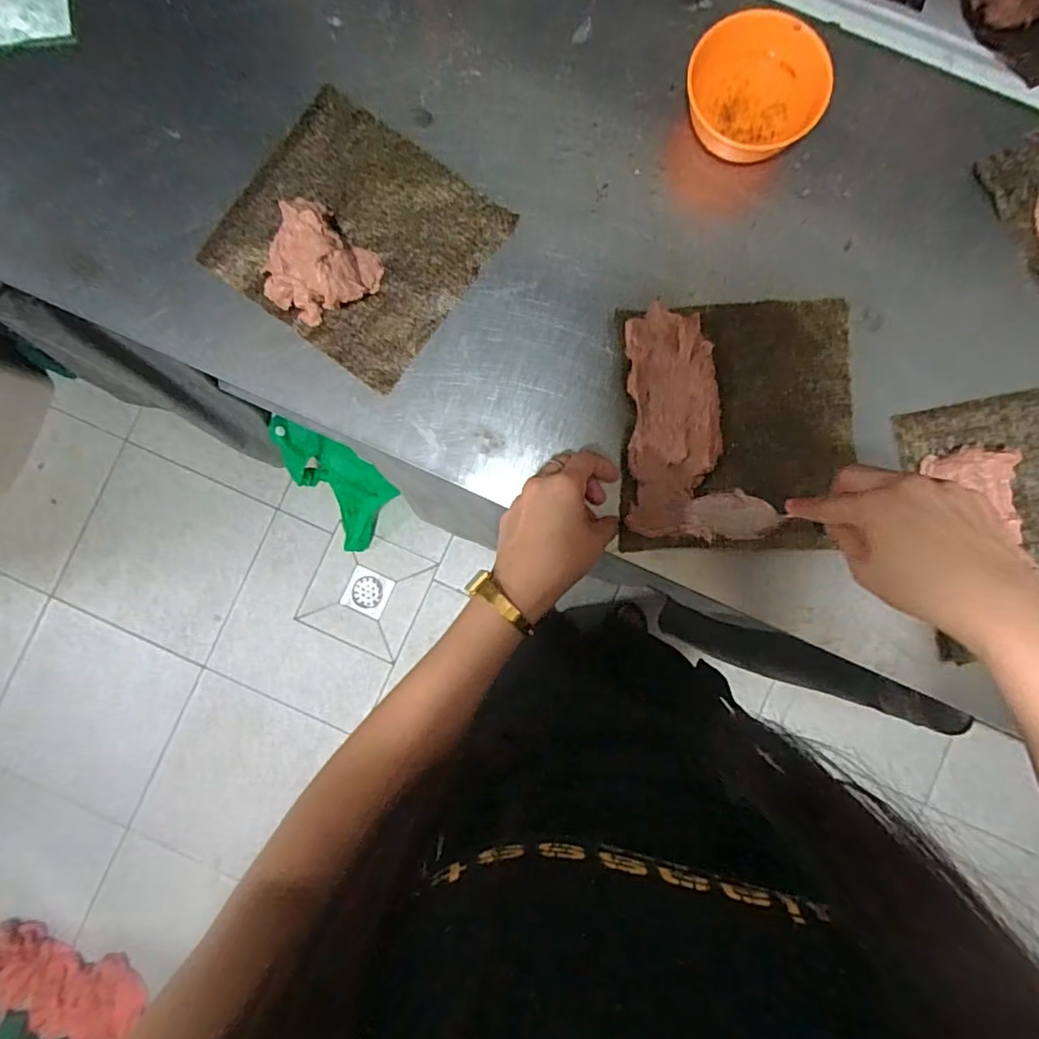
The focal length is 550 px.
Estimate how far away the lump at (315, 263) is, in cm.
44.0
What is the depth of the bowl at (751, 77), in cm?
43.4
